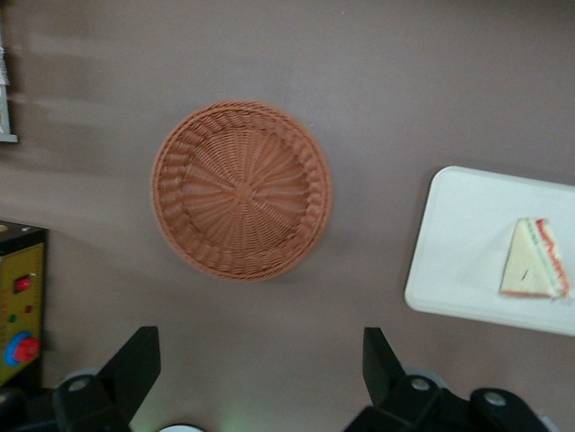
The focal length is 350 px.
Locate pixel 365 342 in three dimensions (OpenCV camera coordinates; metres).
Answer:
(0.031, 0.050, 0.142)

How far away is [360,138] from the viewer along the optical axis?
59.5 centimetres

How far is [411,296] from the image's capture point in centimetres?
64.2

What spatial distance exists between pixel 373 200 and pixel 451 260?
0.18 meters

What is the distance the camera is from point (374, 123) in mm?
590

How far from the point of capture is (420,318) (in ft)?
2.15

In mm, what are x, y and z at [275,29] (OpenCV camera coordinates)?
(-24, -312, 566)

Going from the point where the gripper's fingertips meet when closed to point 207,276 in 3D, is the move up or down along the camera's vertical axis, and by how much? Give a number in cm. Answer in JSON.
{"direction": "down", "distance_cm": 5.2}

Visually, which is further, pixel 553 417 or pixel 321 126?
pixel 553 417

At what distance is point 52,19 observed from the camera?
57.1cm

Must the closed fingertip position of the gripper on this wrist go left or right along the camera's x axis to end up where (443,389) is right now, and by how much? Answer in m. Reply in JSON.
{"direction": "right", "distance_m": 0.060}

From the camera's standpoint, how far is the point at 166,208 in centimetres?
58.2

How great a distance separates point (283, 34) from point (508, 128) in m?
0.41

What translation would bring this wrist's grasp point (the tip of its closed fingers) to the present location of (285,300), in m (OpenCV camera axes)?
(0.003, 0.096, 0.490)

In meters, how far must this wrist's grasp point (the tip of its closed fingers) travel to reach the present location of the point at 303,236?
0.43

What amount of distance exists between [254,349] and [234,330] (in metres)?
0.06

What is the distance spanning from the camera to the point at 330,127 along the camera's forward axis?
0.59 meters

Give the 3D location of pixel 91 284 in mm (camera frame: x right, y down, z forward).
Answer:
(-376, 121, 655)

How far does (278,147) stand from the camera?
58.5cm

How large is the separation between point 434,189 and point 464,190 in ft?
0.18

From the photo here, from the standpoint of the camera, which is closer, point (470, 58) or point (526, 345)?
point (470, 58)

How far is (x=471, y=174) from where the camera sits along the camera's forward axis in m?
0.60

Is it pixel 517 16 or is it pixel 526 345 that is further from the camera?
pixel 526 345

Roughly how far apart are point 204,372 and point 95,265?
0.956ft

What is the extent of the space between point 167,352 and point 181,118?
0.44 m
